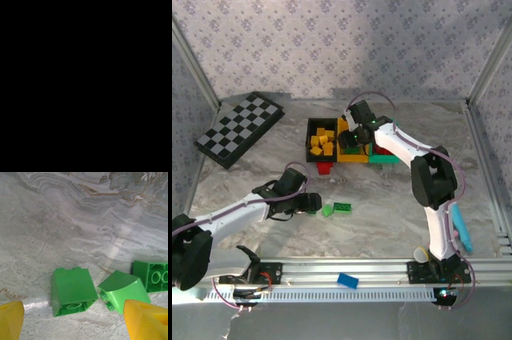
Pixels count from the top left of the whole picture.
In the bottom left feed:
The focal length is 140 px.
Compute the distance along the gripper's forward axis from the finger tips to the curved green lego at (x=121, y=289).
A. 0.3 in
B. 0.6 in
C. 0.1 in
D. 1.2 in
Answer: D
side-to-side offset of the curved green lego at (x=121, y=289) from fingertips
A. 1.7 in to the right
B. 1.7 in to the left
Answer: A
